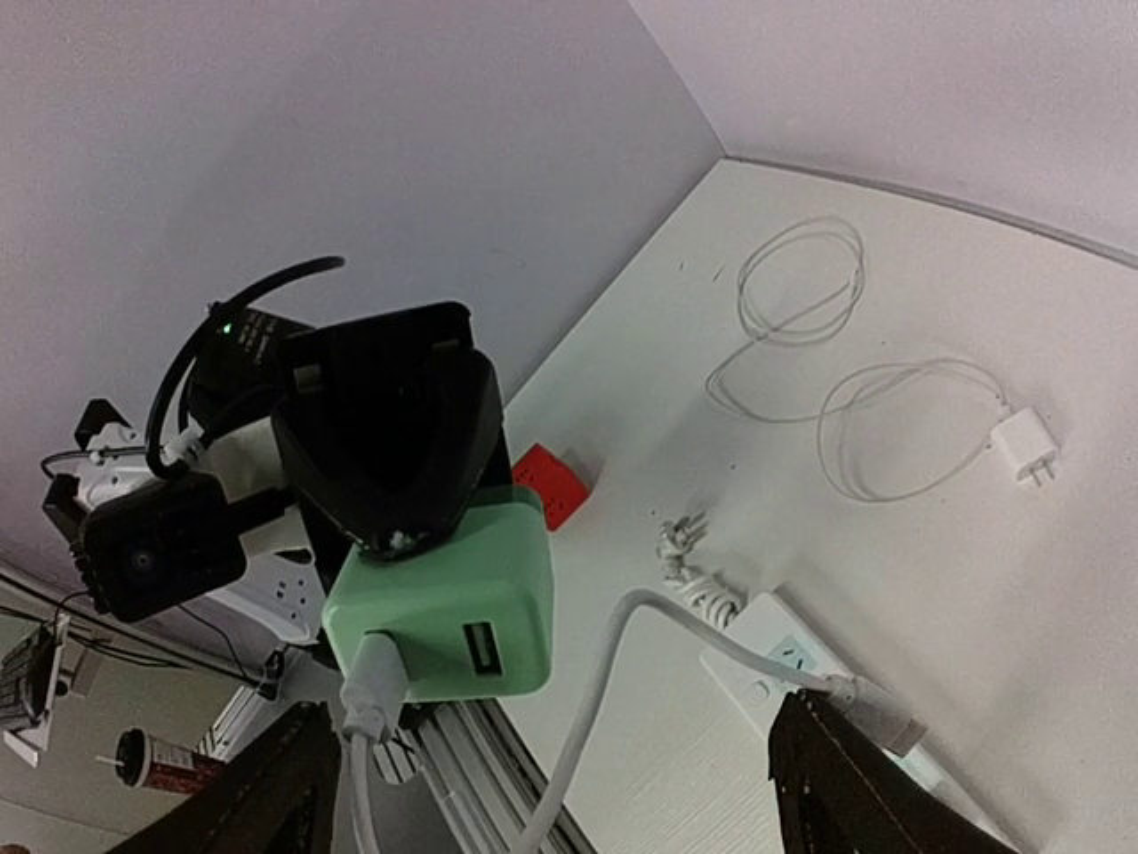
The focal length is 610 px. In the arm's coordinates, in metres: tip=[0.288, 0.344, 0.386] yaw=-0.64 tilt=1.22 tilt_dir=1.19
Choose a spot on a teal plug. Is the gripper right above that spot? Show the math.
Teal plug: at (464, 609)
Where the gripper would land: (877, 780)
Error right in the image ≈ -0.007 m
Error up in the image ≈ 0.021 m
Image right, in the arm's axes = (cos(yaw), sin(yaw)) = (cos(-0.64), sin(-0.64)) = (0.802, -0.597)
Image up, in the arm's axes = (-sin(yaw), cos(yaw)) = (0.597, 0.802)
Move = error right * image right + error up * image up = -0.007 * (0.802, -0.597) + 0.021 * (0.597, 0.802) = (0.007, 0.021) m
Target = tip + move = (0.288, 0.344) + (0.007, 0.021) = (0.295, 0.365) m
Length of the move = sqrt(0.007^2 + 0.021^2) = 0.022 m
Lined up (within 0.02 m)? 0.022 >= 0.02, so no
